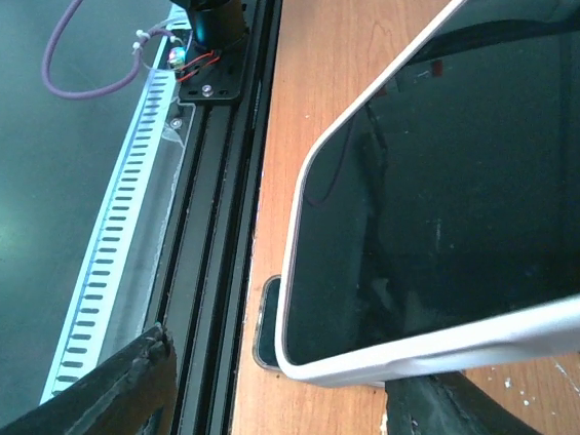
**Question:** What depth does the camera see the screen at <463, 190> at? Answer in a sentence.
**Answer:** As far as I can tell, the screen at <463, 190> is 0.070 meters from the camera.

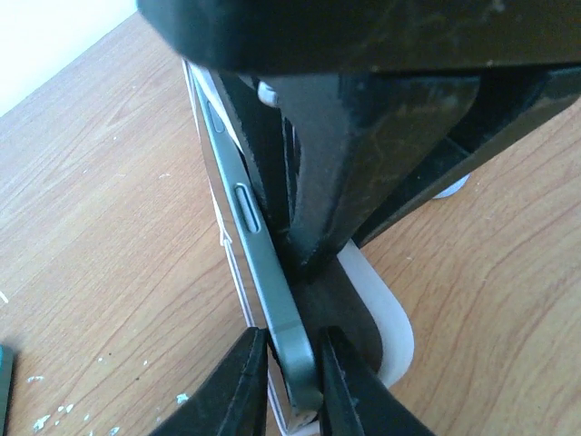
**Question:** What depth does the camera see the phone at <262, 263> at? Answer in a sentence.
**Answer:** As far as I can tell, the phone at <262, 263> is 0.088 meters from the camera.

